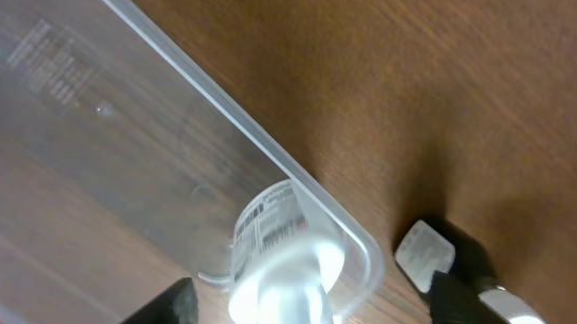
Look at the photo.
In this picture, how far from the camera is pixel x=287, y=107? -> 234 millimeters or so.
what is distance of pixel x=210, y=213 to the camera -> About 246 millimeters from the camera.
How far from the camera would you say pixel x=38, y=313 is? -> Pixel x=38, y=313 sits about 252 millimeters away.
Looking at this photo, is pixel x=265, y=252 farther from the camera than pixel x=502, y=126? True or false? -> False.
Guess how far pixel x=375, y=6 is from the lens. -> 226 millimeters.
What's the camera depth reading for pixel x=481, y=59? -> I'd say 238 millimeters.
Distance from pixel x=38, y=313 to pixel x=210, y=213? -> Around 146 millimeters, point to point.
